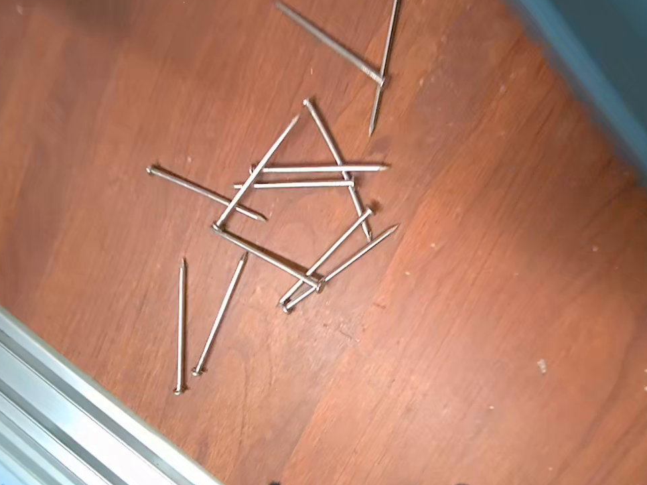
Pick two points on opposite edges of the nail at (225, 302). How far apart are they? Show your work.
Real size ≈ 7.3 cm
Opposite edges: (196, 375), (247, 252)
Size in pixels = √((247 − 196)² + (375 − 252)²) = 133 px
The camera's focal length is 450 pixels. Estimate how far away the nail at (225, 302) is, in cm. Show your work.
Depth = focal length × real size ÷ size in pixels = 450 × 7.3 ÷ 133 = 24.7 cm
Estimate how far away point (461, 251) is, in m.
0.215
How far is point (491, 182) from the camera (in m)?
0.209
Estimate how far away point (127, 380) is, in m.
0.270
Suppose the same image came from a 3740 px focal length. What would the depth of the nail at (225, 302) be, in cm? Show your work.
Depth = focal length × real size ÷ size in pixels = 3740 × 7.3 ÷ 133 = 205.3 cm
